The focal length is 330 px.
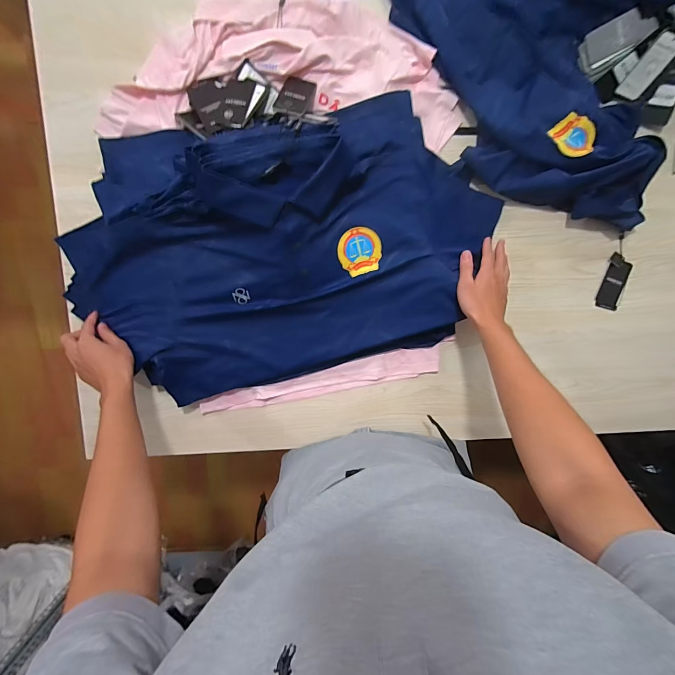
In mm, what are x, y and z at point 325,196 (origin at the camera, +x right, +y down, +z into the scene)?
(-18, -206, 477)

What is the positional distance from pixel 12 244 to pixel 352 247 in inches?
55.52

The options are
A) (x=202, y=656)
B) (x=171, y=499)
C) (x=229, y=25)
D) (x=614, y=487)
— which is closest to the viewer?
(x=202, y=656)

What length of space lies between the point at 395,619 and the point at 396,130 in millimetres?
611

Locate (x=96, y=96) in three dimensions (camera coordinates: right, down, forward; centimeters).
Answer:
(-39.9, -39.8, 53.7)

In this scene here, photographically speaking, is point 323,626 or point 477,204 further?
point 477,204

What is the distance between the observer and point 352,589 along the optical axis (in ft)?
0.782

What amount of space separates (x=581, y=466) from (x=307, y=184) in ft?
1.557

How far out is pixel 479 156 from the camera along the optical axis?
0.563 m

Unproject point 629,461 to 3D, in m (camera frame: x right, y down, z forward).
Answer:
(1.117, 0.473, 1.244)

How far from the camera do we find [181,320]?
21.06 inches

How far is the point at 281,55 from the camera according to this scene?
0.519 metres

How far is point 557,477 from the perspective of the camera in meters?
0.347

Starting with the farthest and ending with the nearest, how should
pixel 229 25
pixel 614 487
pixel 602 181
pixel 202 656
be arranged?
1. pixel 602 181
2. pixel 229 25
3. pixel 614 487
4. pixel 202 656

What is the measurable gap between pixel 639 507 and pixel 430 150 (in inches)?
22.95

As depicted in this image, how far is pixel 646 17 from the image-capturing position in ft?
1.754

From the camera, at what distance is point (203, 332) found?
0.548 meters

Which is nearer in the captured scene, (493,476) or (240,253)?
(240,253)

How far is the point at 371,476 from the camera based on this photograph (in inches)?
15.10

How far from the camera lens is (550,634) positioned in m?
0.195

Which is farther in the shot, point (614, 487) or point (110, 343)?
point (110, 343)

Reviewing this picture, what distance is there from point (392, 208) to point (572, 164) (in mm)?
328

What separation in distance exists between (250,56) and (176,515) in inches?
60.46
